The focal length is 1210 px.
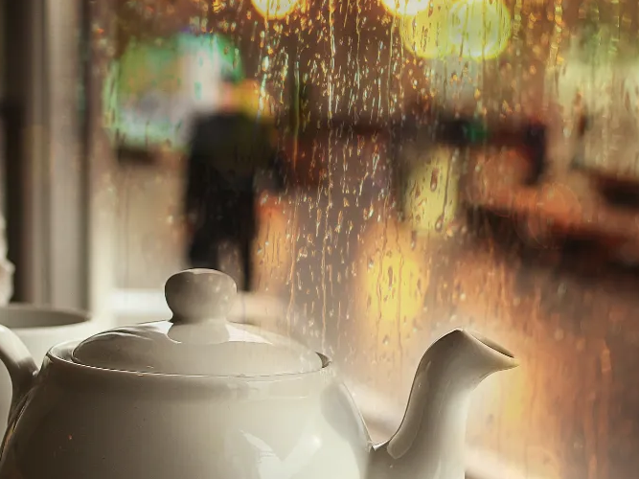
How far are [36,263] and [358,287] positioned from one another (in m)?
0.83

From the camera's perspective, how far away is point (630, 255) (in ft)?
1.73

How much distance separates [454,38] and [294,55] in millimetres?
185

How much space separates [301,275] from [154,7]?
0.37 metres

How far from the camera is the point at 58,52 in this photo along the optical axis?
4.70 feet

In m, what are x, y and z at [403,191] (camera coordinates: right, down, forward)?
(0.05, -0.03, 0.71)

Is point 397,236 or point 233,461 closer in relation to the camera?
point 233,461

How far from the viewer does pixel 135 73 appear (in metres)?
1.17

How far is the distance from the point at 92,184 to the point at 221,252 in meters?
0.53

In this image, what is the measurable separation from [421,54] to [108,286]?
0.76 meters

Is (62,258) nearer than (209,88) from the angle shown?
No

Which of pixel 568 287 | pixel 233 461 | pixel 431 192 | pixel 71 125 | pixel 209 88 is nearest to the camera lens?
pixel 233 461

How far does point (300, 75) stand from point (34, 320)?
9.4 inches

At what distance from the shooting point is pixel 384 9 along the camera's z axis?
2.35ft

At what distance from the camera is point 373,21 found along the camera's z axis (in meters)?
0.73

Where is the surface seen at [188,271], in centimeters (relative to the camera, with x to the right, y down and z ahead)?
(-5, 1, 51)

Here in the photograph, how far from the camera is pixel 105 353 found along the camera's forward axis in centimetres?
50

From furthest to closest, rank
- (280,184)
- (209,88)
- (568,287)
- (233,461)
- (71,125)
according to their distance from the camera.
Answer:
1. (71,125)
2. (209,88)
3. (280,184)
4. (568,287)
5. (233,461)

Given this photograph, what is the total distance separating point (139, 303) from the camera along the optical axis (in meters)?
1.26

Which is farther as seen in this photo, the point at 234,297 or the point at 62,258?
the point at 62,258

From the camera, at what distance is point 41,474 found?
1.58 ft

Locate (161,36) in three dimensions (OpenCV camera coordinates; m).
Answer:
(-0.14, -0.18, 1.08)

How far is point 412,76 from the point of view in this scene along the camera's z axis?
0.69 m
